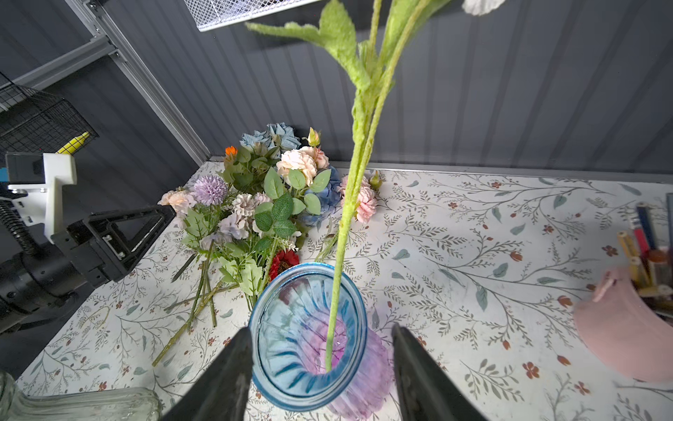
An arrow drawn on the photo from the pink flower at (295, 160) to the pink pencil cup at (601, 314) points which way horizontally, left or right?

right

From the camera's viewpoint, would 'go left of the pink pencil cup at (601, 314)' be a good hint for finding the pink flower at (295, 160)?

yes

